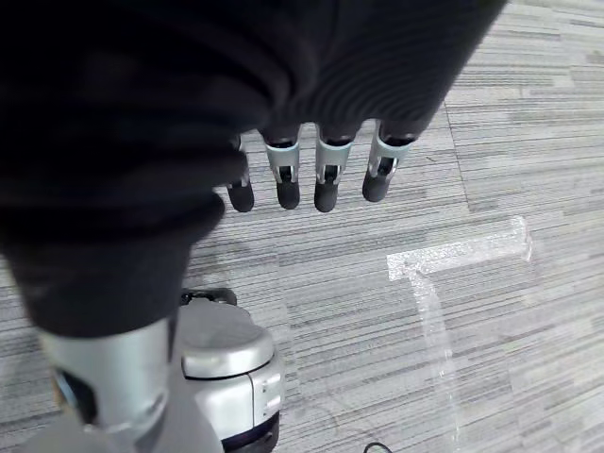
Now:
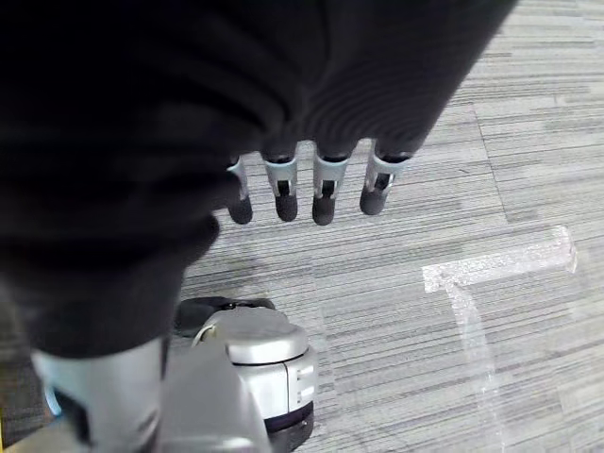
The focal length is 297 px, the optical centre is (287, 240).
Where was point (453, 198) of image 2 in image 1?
[419, 187]
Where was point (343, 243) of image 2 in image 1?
[309, 231]
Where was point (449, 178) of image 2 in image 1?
[416, 166]
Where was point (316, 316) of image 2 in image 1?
[280, 306]
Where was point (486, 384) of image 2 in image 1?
[443, 368]
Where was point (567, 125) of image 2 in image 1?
[530, 117]
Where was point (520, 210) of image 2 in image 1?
[482, 200]
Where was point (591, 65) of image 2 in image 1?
[556, 58]
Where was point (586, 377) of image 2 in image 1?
[535, 360]
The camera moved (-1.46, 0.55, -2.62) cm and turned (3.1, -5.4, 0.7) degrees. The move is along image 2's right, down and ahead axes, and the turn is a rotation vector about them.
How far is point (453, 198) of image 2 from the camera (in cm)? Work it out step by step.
Match in image 1: (419, 187)
Lens distortion: small
With the camera's turn undone = (419, 187) rotated by (-3.1, 5.4, -0.7) degrees = (452, 199)
Disparity in x = 452 - 453 = -1 px, too small to triangulate
Depth ~ 67.3 cm
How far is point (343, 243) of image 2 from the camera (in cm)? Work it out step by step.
Match in image 1: (309, 231)
Lens distortion: small
With the camera's turn undone = (309, 231) rotated by (-3.1, 5.4, -0.7) degrees = (337, 247)
Disparity in x = 337 - 343 = -6 px, too small to triangulate
Depth ~ 61.7 cm
